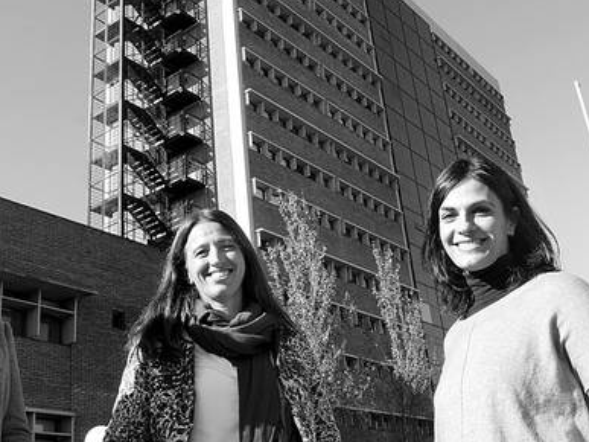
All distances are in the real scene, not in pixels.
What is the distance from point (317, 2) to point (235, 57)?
1031 centimetres

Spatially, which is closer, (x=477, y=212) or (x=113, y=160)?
(x=477, y=212)

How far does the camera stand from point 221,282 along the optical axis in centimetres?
298

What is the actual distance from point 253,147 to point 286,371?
94.5 ft

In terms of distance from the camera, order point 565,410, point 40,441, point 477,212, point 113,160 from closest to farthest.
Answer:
point 565,410 < point 477,212 < point 40,441 < point 113,160

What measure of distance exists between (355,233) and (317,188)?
3.17 m

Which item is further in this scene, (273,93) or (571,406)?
(273,93)

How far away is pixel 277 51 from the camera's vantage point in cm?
3591

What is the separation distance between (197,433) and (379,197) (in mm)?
36920

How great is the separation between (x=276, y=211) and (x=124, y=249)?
11.0 m

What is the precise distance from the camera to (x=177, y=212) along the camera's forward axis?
1221 inches

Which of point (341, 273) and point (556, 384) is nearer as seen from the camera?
point (556, 384)

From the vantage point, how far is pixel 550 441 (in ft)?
6.80

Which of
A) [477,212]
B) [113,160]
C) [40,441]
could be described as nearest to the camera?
[477,212]

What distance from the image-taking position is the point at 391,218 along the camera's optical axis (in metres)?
39.7

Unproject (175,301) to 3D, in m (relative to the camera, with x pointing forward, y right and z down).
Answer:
(3.10, -0.47, 0.32)

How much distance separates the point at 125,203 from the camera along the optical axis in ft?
97.5

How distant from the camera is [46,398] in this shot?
56.1 feet

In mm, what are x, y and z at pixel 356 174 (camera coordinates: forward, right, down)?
(38284, 3110, -2323)

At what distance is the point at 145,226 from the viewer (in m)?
30.0

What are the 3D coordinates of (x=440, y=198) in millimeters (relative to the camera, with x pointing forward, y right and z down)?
(2731, 518, -79)

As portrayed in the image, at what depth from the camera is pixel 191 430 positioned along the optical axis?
272cm

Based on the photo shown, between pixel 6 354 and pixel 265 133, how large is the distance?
29.9 meters
